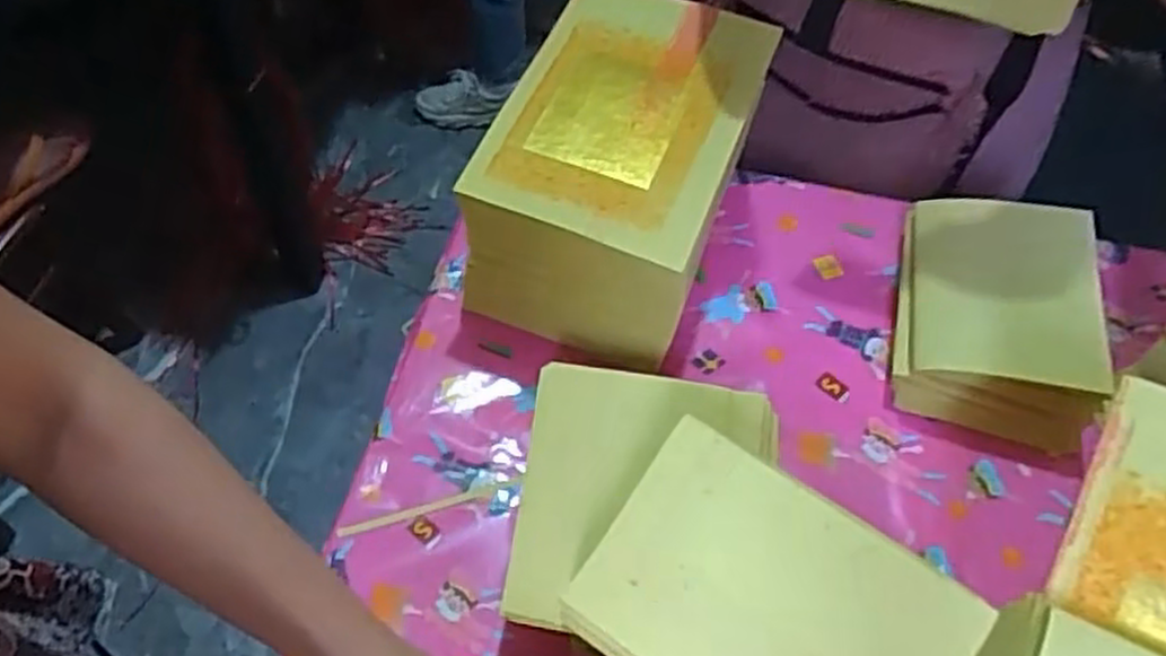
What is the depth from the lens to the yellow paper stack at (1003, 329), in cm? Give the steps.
Edge pixels: (1006, 202), (1006, 443)
True size parallel to the image plane ≈ 17.1 cm
Size in pixels = 443 - 202 = 241 px
Focal length ≈ 900 px
Depth = focal length × true size / size in pixels = 900 × 17.1 / 241 = 63.9 cm
